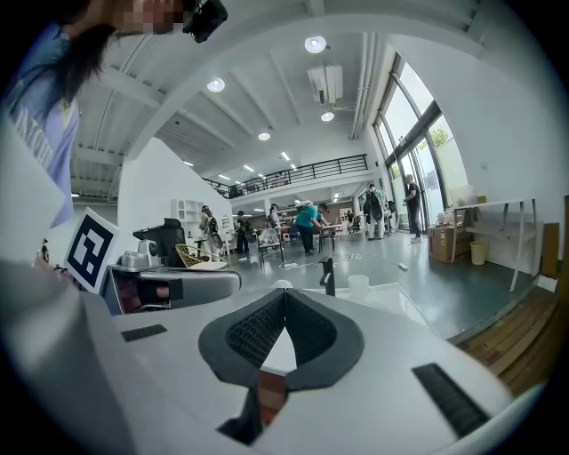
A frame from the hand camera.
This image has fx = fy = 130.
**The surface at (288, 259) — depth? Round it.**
Roughly 3.0 m

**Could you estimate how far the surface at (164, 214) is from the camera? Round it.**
Roughly 2.8 m

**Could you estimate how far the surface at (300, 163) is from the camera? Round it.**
Roughly 6.6 m

